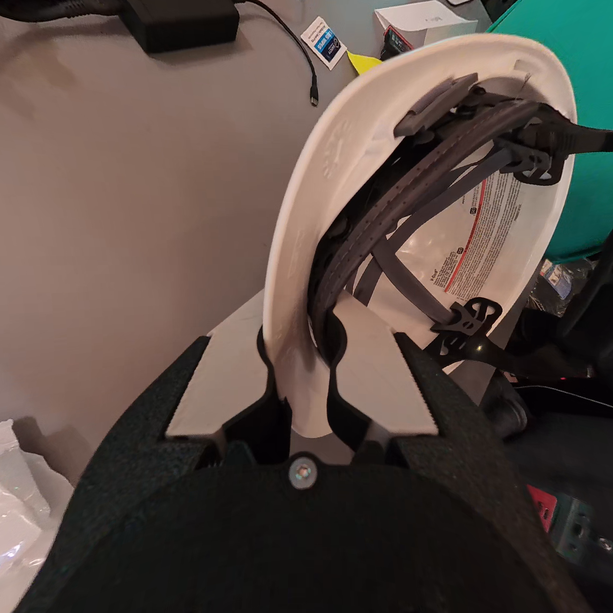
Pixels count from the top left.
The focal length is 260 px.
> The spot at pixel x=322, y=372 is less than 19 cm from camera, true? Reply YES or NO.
YES
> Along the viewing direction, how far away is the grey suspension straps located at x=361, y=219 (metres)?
about 0.096 m
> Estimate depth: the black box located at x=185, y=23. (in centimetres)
about 22.9 cm
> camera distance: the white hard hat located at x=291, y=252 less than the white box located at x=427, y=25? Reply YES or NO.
YES
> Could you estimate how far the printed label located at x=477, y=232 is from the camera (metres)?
about 0.213 m
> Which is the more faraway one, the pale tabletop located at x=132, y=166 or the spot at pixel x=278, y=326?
the pale tabletop located at x=132, y=166
